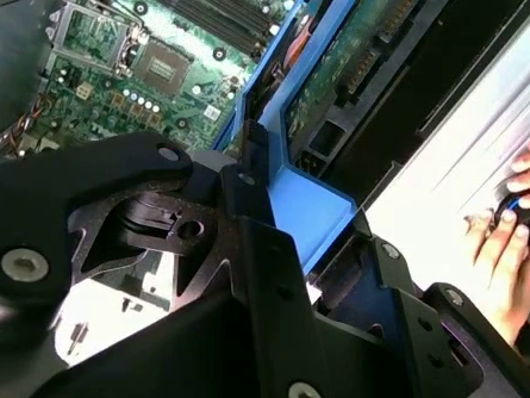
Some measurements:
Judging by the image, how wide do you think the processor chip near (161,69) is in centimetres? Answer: About 4.2 centimetres.
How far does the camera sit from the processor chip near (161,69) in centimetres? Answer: About 41.8 centimetres.
